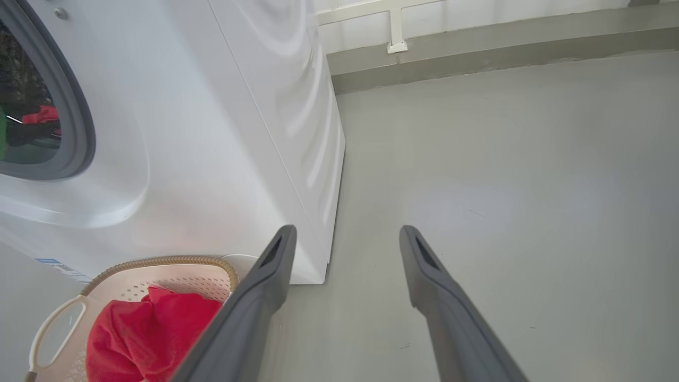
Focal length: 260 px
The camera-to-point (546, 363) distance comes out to 31.4 cm.
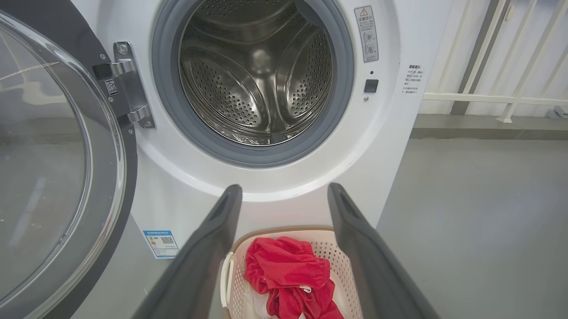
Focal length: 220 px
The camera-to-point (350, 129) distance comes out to 41.3 cm.
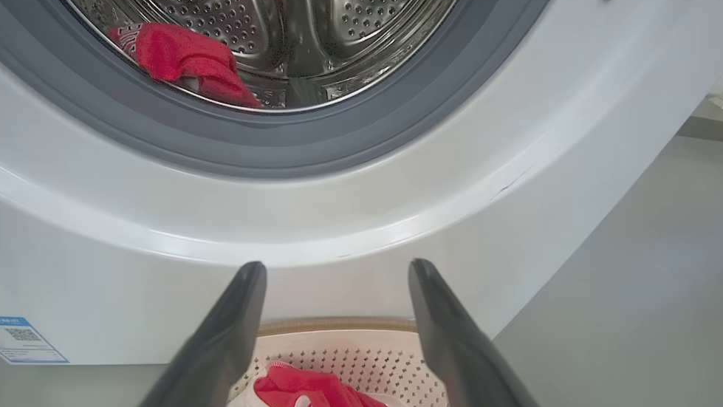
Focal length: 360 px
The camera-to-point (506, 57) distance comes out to 21.8 cm.
